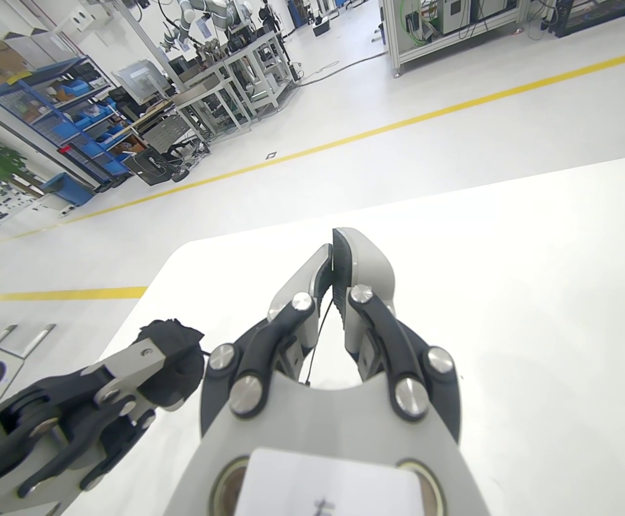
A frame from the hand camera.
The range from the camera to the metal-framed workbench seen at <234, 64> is 3.13 m.
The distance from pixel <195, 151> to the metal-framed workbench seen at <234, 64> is 1.38 m.
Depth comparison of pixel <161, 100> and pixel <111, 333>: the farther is pixel <161, 100>.
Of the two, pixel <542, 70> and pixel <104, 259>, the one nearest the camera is pixel <542, 70>.
